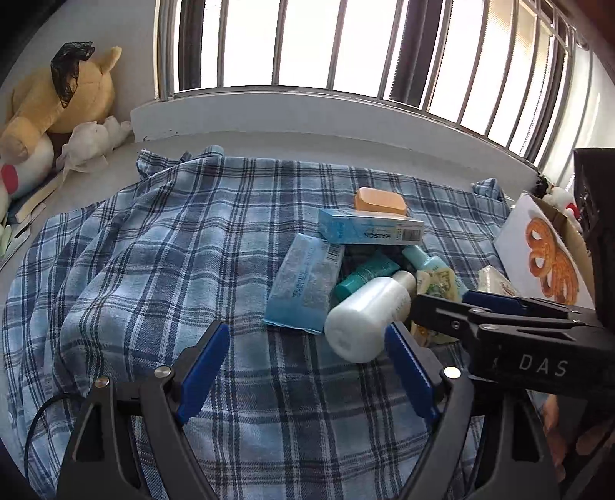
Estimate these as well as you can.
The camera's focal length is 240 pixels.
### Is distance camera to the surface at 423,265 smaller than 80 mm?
Nope

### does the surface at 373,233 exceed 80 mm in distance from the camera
Yep

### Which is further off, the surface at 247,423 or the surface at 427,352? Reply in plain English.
The surface at 247,423 is more distant.

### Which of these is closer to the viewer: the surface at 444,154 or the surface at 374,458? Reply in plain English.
The surface at 374,458 sits closer.

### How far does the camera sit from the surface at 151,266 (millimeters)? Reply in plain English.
Somewhere near 158 mm.

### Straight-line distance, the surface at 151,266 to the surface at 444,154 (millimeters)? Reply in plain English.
Close to 629 mm.

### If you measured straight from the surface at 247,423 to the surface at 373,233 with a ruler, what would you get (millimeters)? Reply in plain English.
About 164 mm.

